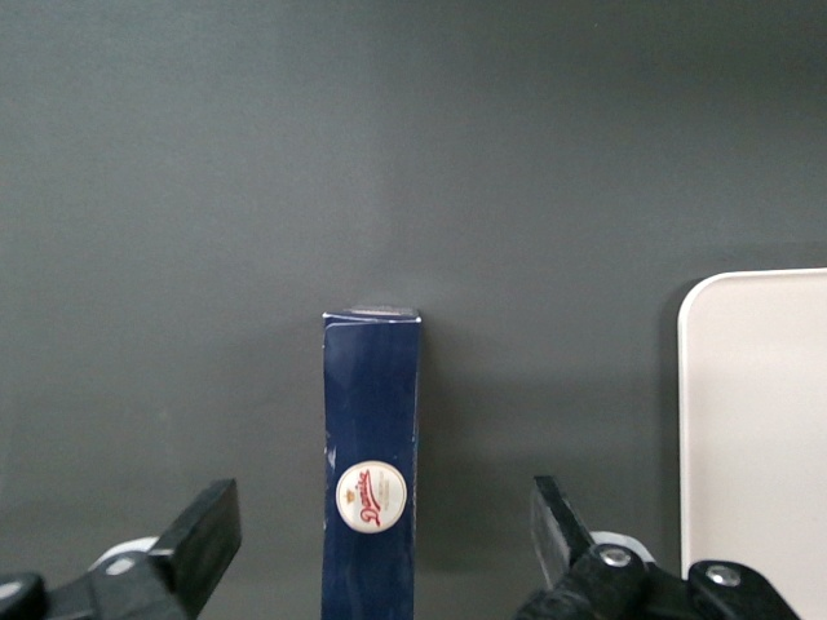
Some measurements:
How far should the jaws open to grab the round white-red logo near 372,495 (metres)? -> About 0.030 metres, judging by the image.
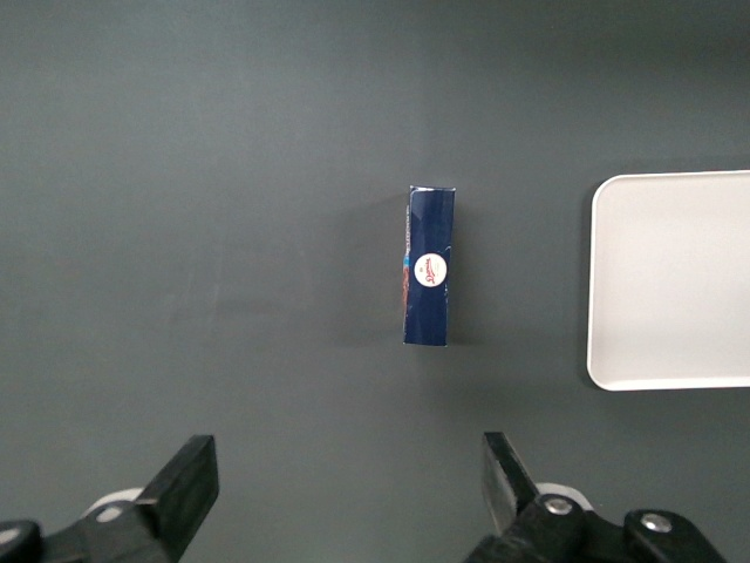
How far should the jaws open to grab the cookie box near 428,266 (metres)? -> About 0.043 metres, judging by the image.
